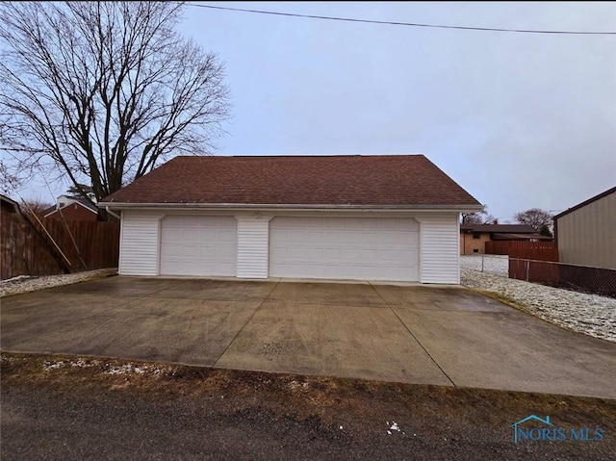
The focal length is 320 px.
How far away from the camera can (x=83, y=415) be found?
2670mm

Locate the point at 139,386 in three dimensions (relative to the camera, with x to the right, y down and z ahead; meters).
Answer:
(-1.68, 1.55, 3.16)

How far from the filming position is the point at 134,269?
10.5m

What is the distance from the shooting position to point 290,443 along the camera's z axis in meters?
2.36

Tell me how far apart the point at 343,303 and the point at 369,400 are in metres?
3.95

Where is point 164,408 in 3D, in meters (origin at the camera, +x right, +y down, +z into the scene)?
(-1.26, 1.56, 2.78)

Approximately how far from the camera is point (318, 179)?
11539 millimetres

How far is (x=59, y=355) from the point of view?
12.6 ft

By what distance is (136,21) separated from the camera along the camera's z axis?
47.1ft

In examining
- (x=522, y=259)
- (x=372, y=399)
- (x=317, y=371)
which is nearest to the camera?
(x=372, y=399)

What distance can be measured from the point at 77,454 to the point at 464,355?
4.08 m

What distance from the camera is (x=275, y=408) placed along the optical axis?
9.22 ft

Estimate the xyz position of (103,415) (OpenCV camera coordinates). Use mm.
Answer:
(-1723, 1557, 2672)

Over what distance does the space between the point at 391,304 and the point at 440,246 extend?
3741 millimetres

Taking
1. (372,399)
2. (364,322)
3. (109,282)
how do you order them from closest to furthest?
(372,399)
(364,322)
(109,282)

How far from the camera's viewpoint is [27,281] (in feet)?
29.2

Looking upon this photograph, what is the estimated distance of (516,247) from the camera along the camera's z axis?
1325cm

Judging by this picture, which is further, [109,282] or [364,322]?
[109,282]

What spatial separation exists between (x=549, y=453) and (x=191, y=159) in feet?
46.7

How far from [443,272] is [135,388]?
878 cm

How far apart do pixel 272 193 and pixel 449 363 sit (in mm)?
7756

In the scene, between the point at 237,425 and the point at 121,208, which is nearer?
the point at 237,425
